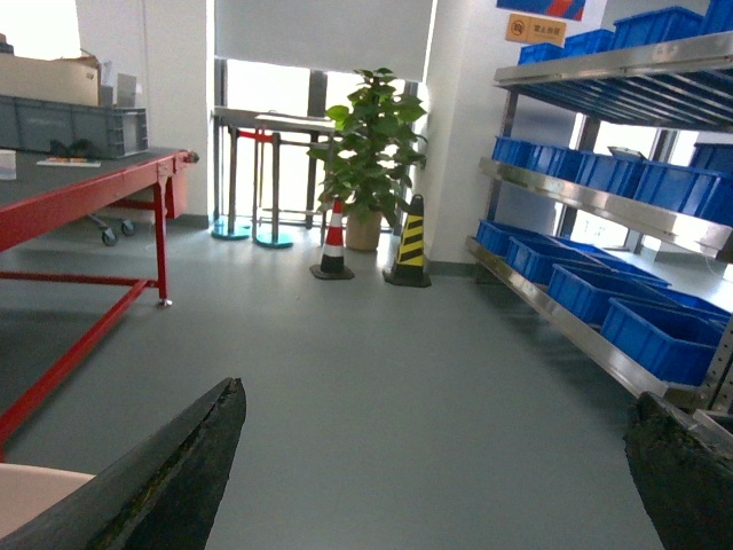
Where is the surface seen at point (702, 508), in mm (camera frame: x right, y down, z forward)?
(54, 37, 75)

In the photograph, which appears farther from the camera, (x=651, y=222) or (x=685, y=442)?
(x=651, y=222)

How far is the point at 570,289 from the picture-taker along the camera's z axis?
221.4 cm

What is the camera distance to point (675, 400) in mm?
1620

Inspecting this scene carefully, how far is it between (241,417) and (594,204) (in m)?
2.187

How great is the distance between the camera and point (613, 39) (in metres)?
2.075

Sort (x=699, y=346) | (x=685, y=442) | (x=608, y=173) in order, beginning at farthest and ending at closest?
1. (x=608, y=173)
2. (x=699, y=346)
3. (x=685, y=442)

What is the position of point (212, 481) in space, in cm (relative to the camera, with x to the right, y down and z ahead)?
(-3.1, 3.7, 8.6)

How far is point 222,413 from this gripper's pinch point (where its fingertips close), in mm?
40

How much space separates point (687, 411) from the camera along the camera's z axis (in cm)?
162.6

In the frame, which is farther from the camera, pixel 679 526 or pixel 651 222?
pixel 651 222

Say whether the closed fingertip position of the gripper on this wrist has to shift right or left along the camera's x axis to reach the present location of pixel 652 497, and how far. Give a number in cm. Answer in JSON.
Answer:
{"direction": "right", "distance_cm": 4.4}

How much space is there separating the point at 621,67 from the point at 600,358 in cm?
121.4

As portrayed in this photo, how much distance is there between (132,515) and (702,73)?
2.151 meters

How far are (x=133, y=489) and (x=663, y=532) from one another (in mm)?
92

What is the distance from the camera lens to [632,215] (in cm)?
178.4

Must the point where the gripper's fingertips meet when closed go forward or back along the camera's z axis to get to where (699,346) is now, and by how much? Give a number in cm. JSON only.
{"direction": "forward", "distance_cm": 152.9}

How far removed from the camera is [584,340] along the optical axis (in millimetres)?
2040

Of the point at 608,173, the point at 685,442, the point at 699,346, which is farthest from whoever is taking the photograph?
the point at 608,173

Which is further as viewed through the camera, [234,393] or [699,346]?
[699,346]

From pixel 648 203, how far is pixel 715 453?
77.46 inches

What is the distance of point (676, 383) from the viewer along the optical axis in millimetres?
1639

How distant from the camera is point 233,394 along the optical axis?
3.63 inches

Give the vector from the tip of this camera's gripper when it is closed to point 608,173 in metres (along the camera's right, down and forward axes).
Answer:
(1.014, -0.508, 1.898)

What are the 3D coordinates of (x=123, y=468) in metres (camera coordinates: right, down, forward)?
(-0.039, 0.028, 0.071)

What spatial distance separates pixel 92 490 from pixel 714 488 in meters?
0.095

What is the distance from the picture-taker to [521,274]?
2687mm
